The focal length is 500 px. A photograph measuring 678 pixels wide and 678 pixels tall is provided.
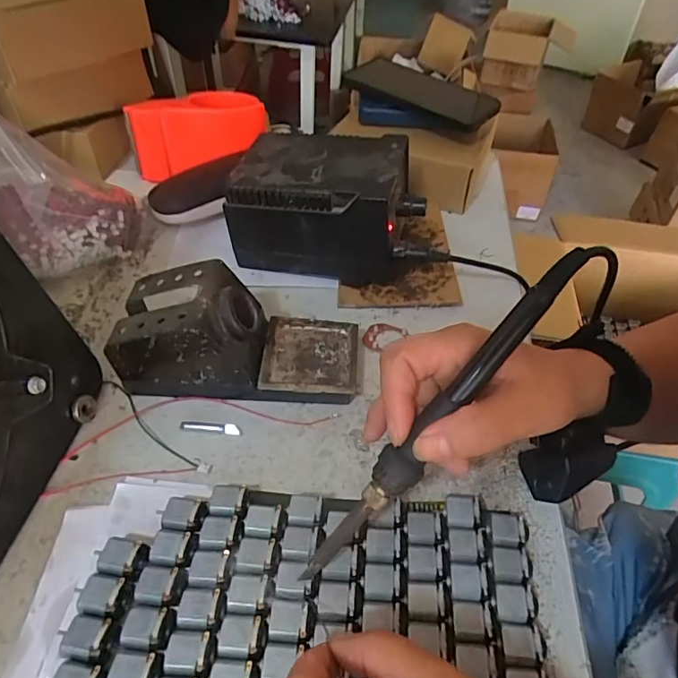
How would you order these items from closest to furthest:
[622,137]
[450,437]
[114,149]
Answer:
[450,437]
[114,149]
[622,137]

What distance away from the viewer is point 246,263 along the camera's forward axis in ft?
1.50

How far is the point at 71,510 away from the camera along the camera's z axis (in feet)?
0.99

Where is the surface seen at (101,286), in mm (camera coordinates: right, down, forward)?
(-205, -45, 442)

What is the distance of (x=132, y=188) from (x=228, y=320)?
327 millimetres

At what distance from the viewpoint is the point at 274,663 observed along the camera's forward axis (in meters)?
0.24

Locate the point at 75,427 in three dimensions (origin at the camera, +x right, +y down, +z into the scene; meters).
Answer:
(-0.174, 0.059, 0.337)

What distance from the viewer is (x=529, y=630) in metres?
0.24

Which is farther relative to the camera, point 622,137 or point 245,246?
point 622,137

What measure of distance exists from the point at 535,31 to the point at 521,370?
2105 mm

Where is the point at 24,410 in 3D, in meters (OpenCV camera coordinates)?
(-0.181, 0.042, 0.296)

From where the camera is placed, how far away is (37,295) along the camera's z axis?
0.31m

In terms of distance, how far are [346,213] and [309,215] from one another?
0.03m

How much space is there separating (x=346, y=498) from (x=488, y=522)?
8.7 cm

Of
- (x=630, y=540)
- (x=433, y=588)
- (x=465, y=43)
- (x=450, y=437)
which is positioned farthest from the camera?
(x=465, y=43)

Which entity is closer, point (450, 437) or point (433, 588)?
point (450, 437)

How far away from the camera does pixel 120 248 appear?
1.503 ft

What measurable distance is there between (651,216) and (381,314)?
58.11 inches

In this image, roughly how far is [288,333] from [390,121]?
0.958 feet

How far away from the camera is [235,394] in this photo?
14.36 inches

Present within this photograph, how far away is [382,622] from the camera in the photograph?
0.25 m

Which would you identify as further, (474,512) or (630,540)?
(630,540)

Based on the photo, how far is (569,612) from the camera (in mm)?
266
